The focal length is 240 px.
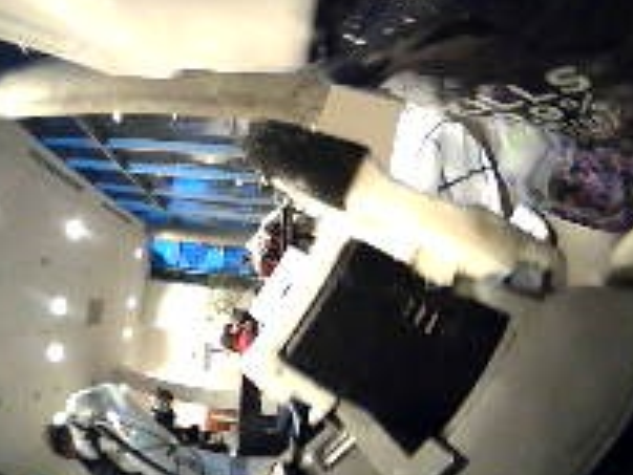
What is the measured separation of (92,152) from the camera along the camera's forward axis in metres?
2.872

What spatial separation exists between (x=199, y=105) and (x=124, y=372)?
6.605 m

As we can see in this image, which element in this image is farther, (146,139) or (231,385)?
(231,385)

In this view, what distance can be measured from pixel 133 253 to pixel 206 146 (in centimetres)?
440.9

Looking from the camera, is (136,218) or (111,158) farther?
(136,218)

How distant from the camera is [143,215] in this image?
18.048ft

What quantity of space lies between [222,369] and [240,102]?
651.4 cm

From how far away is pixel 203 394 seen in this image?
5.292 meters

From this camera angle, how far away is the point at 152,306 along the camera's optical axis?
226.73 inches

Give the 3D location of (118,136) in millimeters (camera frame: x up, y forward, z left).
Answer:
(1437, 2635, 3044)

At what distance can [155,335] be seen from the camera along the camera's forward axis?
5505mm

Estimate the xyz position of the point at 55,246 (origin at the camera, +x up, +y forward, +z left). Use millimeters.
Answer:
(-473, 2520, 4228)

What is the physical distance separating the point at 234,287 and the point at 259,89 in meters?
6.103

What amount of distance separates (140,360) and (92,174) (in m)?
5.000

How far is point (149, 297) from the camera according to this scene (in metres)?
5.828

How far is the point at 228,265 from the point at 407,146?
7.033m

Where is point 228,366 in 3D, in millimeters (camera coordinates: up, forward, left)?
(-3521, 5809, 2125)

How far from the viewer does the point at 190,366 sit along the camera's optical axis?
216.89 inches

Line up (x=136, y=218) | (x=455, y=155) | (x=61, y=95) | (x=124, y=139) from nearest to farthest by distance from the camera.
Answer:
(x=455, y=155) < (x=61, y=95) < (x=124, y=139) < (x=136, y=218)

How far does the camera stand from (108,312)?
408.0 cm

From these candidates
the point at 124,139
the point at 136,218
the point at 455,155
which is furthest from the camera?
the point at 136,218

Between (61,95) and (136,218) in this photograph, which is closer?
(61,95)

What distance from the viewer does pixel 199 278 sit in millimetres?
6498
